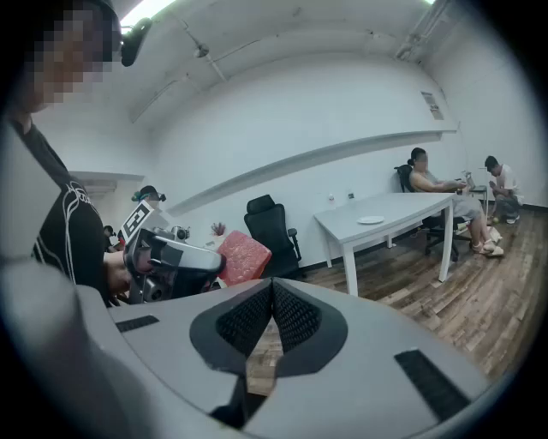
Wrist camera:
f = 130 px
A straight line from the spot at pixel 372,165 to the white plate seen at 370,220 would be 1.20 m long.
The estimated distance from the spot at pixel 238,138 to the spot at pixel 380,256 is 2.35 m.
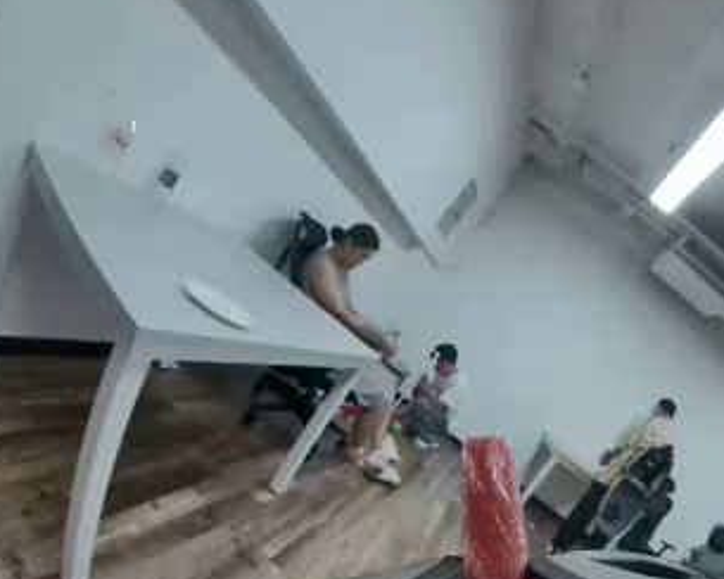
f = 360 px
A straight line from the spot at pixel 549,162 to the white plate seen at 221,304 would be 3.87 m long.
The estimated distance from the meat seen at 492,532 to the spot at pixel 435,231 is 3.38 m.
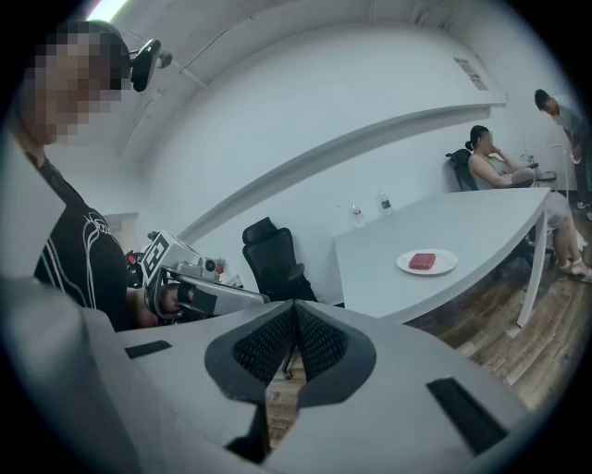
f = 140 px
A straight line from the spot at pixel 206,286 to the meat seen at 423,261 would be 0.46 m long.
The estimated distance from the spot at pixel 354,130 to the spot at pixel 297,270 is 1.13 m.
